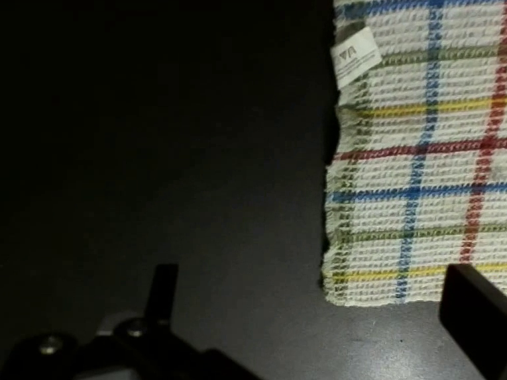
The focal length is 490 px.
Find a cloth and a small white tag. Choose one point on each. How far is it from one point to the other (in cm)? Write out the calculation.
Cloth: at (488, 166), depth ≈ 30.4 cm
Small white tag: at (355, 53), depth ≈ 27.0 cm
Gap in the image plane ≈ 10.8 cm
Depth gap = 30.4 − 27.0 = 3.4 cm
Straight-line distance = √(gap in the image plane² + depth gap²) = √(10.8² + 3.4²) = 11.3 cm
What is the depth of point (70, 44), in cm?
27.3
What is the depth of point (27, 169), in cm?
30.1
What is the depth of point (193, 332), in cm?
35.0
